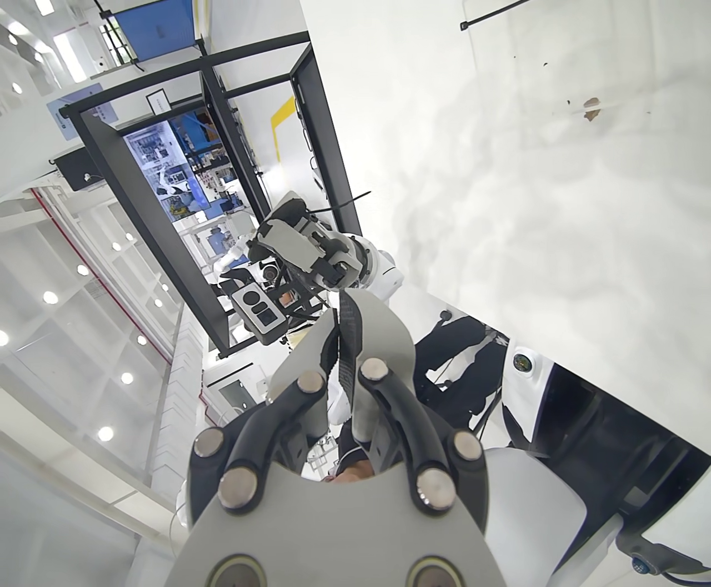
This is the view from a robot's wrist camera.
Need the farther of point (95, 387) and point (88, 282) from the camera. Point (88, 282) sits farther back.
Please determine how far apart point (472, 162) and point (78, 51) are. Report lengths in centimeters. Approximately 504 centimeters.
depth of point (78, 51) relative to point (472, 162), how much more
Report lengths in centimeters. I'd say 254 centimeters.
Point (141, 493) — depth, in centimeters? I'd say 251 centimeters.
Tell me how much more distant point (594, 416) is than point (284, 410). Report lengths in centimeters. 44 centimeters behind.
